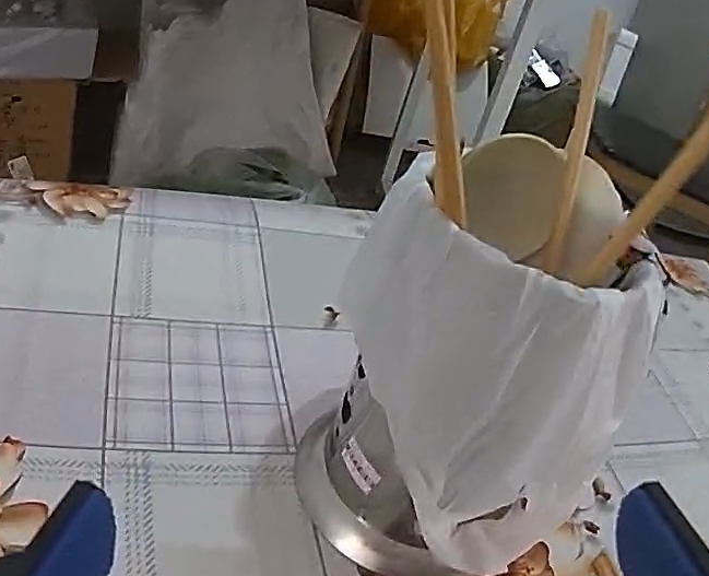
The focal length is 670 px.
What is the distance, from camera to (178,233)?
452 millimetres

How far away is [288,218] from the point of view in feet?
1.663

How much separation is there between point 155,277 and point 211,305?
0.042 meters

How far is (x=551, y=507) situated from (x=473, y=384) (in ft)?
0.290

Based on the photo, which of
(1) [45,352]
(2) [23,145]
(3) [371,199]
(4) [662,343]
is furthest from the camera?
(3) [371,199]

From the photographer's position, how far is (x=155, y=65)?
1.210 meters

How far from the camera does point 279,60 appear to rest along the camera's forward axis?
1.445 metres

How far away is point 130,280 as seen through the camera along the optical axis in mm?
406

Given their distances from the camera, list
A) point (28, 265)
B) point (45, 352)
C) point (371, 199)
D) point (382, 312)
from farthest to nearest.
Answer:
1. point (371, 199)
2. point (28, 265)
3. point (45, 352)
4. point (382, 312)

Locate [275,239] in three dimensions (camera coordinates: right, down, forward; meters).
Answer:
(-0.056, -0.034, 0.479)

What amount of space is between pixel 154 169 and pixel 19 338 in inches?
42.03

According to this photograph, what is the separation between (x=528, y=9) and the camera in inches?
37.28

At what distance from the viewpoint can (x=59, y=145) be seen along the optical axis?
1.155 m

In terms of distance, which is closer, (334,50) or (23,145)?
(23,145)

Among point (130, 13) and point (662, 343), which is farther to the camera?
point (130, 13)

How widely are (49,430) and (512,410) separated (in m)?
0.221

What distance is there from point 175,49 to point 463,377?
118.4 centimetres

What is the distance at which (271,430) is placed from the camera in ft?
1.131

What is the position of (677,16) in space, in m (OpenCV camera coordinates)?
(1.068, -0.910, 1.923)

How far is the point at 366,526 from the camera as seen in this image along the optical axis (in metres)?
0.293

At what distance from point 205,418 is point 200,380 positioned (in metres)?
0.027

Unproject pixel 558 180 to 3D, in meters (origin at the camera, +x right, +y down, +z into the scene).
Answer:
(0.084, -0.044, 0.266)

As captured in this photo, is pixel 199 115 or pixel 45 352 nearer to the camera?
pixel 45 352
